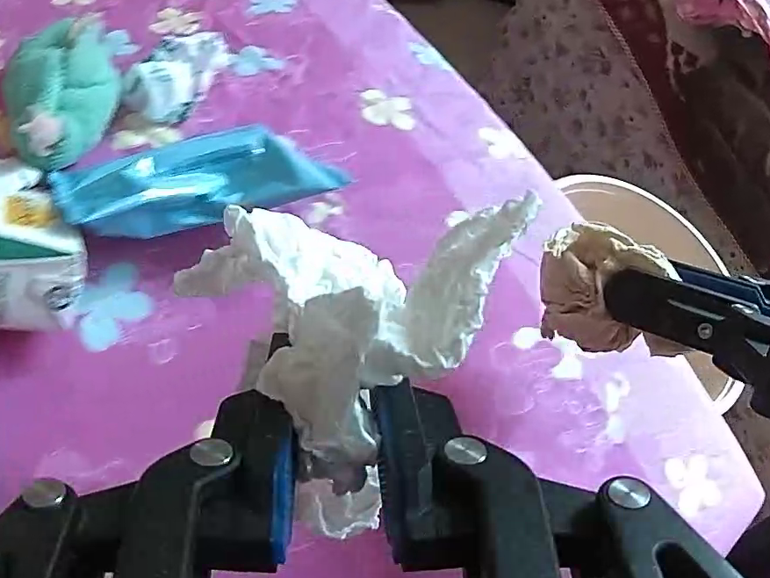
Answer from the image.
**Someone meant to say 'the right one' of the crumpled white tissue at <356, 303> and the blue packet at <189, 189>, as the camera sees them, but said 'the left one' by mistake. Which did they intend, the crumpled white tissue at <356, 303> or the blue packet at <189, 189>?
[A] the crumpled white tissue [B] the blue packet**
A

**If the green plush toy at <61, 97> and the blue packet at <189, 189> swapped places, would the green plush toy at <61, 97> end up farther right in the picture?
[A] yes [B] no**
A

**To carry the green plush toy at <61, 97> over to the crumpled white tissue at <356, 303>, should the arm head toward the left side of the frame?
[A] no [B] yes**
A

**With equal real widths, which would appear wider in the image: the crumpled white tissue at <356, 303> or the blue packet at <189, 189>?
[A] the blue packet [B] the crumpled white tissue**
B

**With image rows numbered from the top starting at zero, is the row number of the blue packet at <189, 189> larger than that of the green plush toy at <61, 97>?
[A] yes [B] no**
A

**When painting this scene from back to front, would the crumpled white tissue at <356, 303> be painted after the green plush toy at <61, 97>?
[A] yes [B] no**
A

